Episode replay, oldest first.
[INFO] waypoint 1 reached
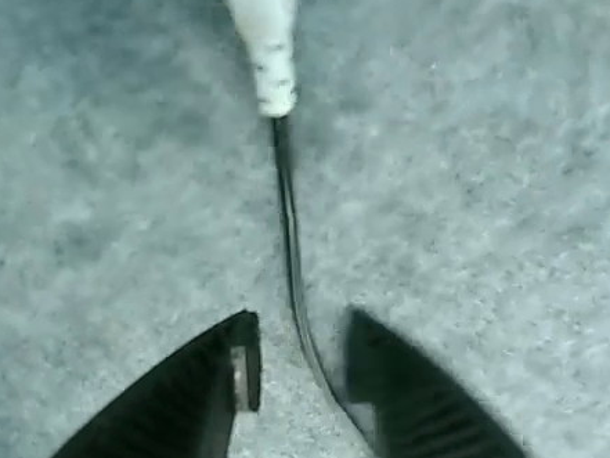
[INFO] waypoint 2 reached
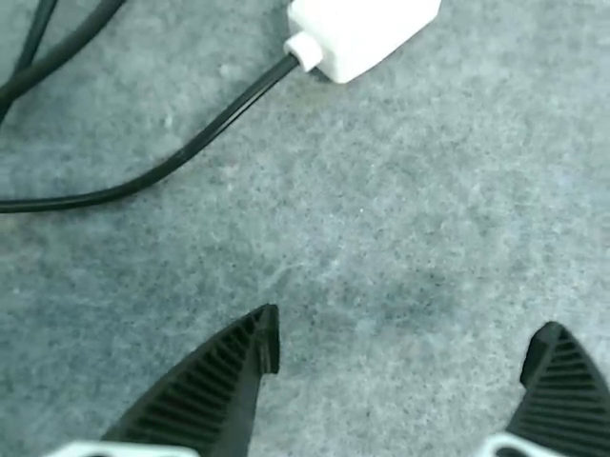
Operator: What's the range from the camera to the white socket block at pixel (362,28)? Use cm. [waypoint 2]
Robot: 13.4
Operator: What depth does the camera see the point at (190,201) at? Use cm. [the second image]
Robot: 14.0
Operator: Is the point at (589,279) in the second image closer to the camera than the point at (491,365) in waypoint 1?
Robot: Yes
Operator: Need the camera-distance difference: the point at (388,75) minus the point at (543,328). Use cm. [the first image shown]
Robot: -2.7
